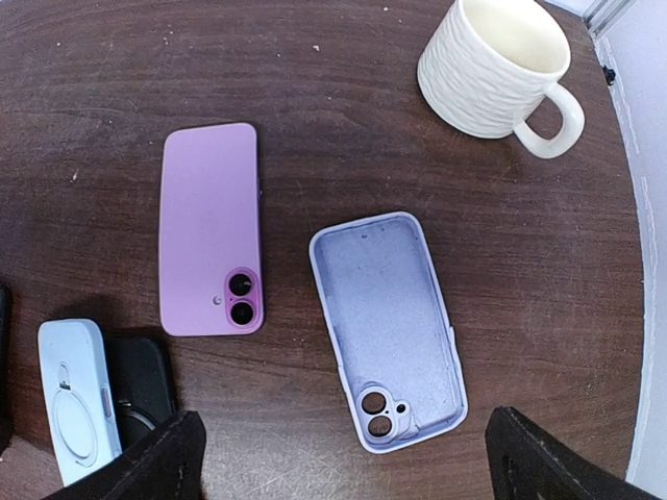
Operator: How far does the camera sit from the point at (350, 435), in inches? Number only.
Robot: 8.3
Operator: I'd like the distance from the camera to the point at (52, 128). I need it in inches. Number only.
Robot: 9.1
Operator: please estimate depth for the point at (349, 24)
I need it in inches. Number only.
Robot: 10.7
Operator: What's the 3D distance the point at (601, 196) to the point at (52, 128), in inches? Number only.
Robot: 19.9
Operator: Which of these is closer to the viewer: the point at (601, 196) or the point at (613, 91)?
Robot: point at (601, 196)
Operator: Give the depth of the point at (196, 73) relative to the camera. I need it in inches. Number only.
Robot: 9.8
